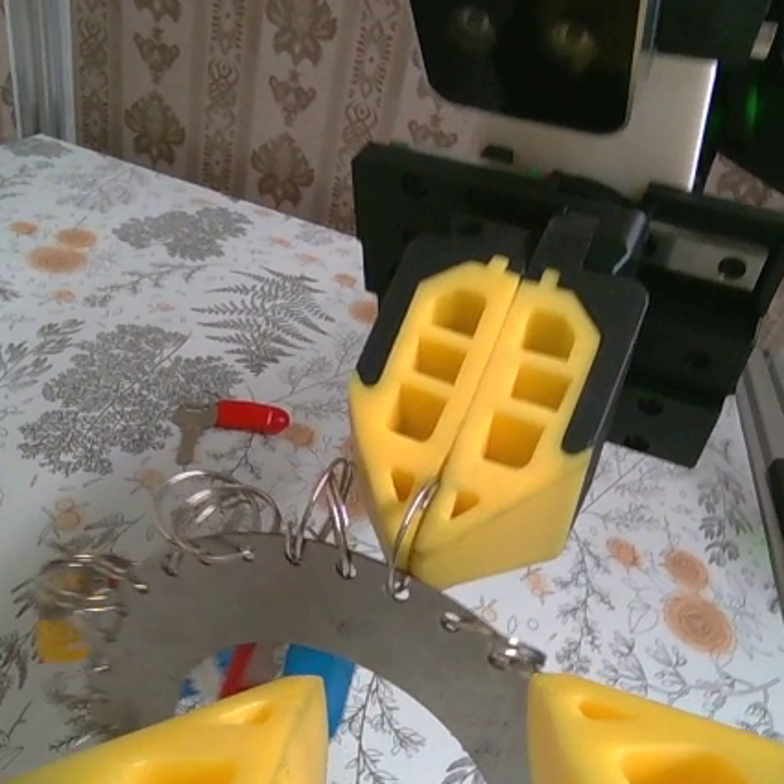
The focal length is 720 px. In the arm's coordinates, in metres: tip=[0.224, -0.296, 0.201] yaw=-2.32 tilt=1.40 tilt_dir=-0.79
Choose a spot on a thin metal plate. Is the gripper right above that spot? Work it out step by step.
Thin metal plate: at (200, 609)
Going straight down, the gripper lands: below the picture
Offset right in the picture: about -0.040 m
Offset up in the picture: about 0.049 m
Picture right, in the arm's axes = (cos(yaw), sin(yaw)) = (cos(-2.32), sin(-2.32)) = (-0.681, -0.732)
Picture up, in the arm's axes = (-sin(yaw), cos(yaw)) = (0.732, -0.681)
Move = offset right * picture right + offset up * picture up = -0.040 * (-0.681, -0.732) + 0.049 * (0.732, -0.681) = (0.063, -0.004) m
Target = tip + move = (0.224, -0.296) + (0.063, -0.004) = (0.287, -0.300) m
Length of the move = sqrt(0.063^2 + (-0.004)^2) = 0.063 m
Lined up (within 0.02 m)? 0.063 >= 0.02, so no
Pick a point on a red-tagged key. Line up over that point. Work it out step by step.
Red-tagged key: at (233, 414)
Going straight down, the gripper lands: below the picture
Offset right in the picture: about -0.076 m
Offset up in the picture: about 0.298 m
Picture right, in the arm's axes = (cos(yaw), sin(yaw)) = (cos(-2.32), sin(-2.32)) = (-0.681, -0.732)
Picture up, in the arm's axes = (-sin(yaw), cos(yaw)) = (0.732, -0.681)
Move = offset right * picture right + offset up * picture up = -0.076 * (-0.681, -0.732) + 0.298 * (0.732, -0.681) = (0.270, -0.147) m
Target = tip + move = (0.224, -0.296) + (0.270, -0.147) = (0.494, -0.443) m
Length of the move = sqrt(0.270^2 + (-0.147)^2) = 0.307 m
Lined up before moving (within 0.02 m)? 0.307 >= 0.02, so no
